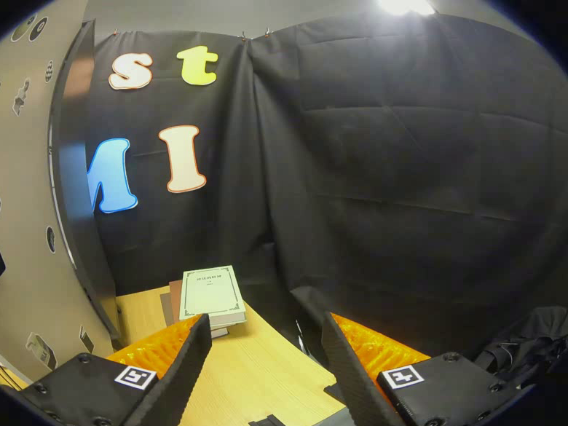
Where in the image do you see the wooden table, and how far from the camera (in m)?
(236, 390), 0.304 m

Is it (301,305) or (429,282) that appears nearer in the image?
(429,282)

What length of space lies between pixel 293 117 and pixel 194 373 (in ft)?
2.750

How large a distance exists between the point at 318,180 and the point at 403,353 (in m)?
0.711

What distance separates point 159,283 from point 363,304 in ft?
2.370

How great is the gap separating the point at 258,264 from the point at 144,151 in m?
0.628

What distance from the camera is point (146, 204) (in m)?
0.678

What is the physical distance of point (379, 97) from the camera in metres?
0.605

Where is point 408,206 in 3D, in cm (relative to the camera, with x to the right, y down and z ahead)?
(36.2, -2.4, 60.9)

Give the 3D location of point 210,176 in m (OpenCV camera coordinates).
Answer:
(-0.265, -0.151, 0.801)

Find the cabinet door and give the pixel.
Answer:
(17,245)

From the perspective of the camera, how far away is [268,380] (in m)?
0.337

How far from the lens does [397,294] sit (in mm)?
634

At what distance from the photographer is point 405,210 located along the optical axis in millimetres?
614

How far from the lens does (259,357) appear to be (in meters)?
0.401

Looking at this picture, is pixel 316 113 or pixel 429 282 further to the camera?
pixel 316 113

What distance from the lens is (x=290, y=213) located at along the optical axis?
79.2 cm

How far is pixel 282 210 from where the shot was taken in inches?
31.22
